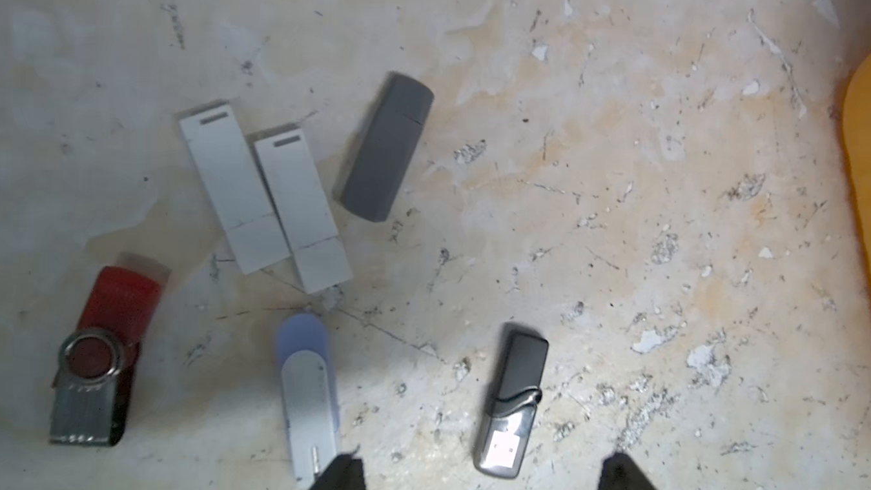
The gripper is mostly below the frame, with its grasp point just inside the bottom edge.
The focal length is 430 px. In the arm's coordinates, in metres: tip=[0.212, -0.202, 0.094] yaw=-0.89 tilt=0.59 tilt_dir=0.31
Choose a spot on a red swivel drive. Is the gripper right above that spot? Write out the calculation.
Red swivel drive: pixel (100, 350)
Going straight down, the gripper lands at: (443, 378)
Gap right in the picture ≈ -0.113 m
Gap up in the picture ≈ 0.017 m
Picture right, in the arm's axes = (cos(yaw), sin(yaw)) = (cos(-0.89), sin(-0.89)) = (0.629, -0.777)
Picture up, in the arm's axes = (-sin(yaw), cos(yaw)) = (0.777, 0.629)
Move = gap right × picture right + gap up × picture up = -0.113 × (0.629, -0.777) + 0.017 × (0.777, 0.629) = (-0.058, 0.098) m
New position = tip + move = (0.212, -0.202) + (-0.058, 0.098) = (0.154, -0.104) m
Length of the move = √((-0.058)² + 0.098²) = 0.114 m
Lined up (within 0.02 m)? 0.114 ≥ 0.02, so no
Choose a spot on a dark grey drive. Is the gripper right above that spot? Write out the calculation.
Dark grey drive: pixel (510, 399)
Going straight down, the gripper lands at: (443, 378)
Gap right in the picture ≈ 0.026 m
Gap up in the picture ≈ -0.007 m
Picture right, in the arm's axes = (cos(yaw), sin(yaw)) = (cos(-0.89), sin(-0.89)) = (0.629, -0.777)
Picture up, in the arm's axes = (-sin(yaw), cos(yaw)) = (0.777, 0.629)
Move = gap right × picture right + gap up × picture up = 0.026 × (0.629, -0.777) + (-0.007) × (0.777, 0.629) = (0.011, -0.025) m
New position = tip + move = (0.212, -0.202) + (0.011, -0.025) = (0.223, -0.227) m
Length of the move = √(0.011² + (-0.025)²) = 0.027 m
Lined up (within 0.02 m)? 0.027 ≥ 0.02, so no
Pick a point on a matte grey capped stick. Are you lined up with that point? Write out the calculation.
Matte grey capped stick: pixel (387, 147)
Going straight down, the gripper lands at: (443, 378)
Gap right in the picture ≈ -0.022 m
Gap up in the picture ≈ 0.085 m
Picture right, in the arm's axes = (cos(yaw), sin(yaw)) = (cos(-0.89), sin(-0.89)) = (0.629, -0.777)
Picture up, in the arm's axes = (-sin(yaw), cos(yaw)) = (0.777, 0.629)
Move = gap right × picture right + gap up × picture up = -0.022 × (0.629, -0.777) + 0.085 × (0.777, 0.629) = (0.052, 0.071) m
New position = tip + move = (0.212, -0.202) + (0.052, 0.071) = (0.264, -0.131) m
Length of the move = √(0.052² + 0.071²) = 0.088 m
Lined up (within 0.02 m)? 0.088 ≥ 0.02, so no
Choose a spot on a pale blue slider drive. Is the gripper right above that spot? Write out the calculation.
Pale blue slider drive: pixel (307, 389)
Going straight down, the gripper lands at: (443, 378)
Gap right in the picture ≈ -0.049 m
Gap up in the picture ≈ 0.001 m
Picture right, in the arm's axes = (cos(yaw), sin(yaw)) = (cos(-0.89), sin(-0.89)) = (0.629, -0.777)
Picture up, in the arm's axes = (-sin(yaw), cos(yaw)) = (0.777, 0.629)
Move = gap right × picture right + gap up × picture up = -0.049 × (0.629, -0.777) + 0.001 × (0.777, 0.629) = (-0.030, 0.039) m
New position = tip + move = (0.212, -0.202) + (-0.030, 0.039) = (0.182, -0.163) m
Length of the move = √((-0.030)² + 0.039²) = 0.049 m
Lined up (within 0.02 m)? 0.049 ≥ 0.02, so no
